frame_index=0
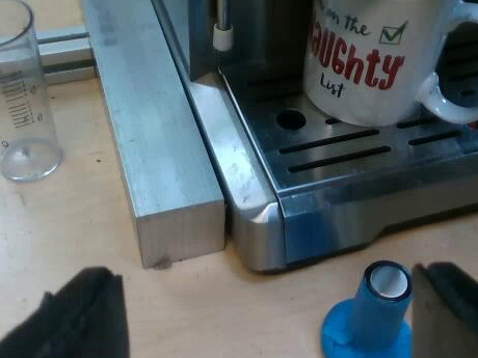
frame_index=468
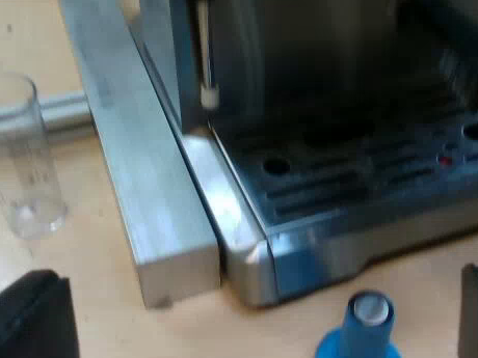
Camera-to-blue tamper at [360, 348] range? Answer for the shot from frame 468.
Roughly 33.8 cm.
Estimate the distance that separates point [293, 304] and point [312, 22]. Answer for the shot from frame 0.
Roughly 16.9 cm.
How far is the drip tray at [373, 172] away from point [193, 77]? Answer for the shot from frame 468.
Roughly 13.8 cm.
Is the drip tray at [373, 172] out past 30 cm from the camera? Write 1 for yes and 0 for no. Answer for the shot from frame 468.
1
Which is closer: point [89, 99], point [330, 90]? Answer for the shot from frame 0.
Point [330, 90].
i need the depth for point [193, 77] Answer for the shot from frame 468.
Roughly 42.9 cm.
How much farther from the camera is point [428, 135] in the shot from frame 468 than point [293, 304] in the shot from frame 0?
7.6 cm.
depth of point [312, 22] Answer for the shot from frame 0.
Roughly 37.6 cm.
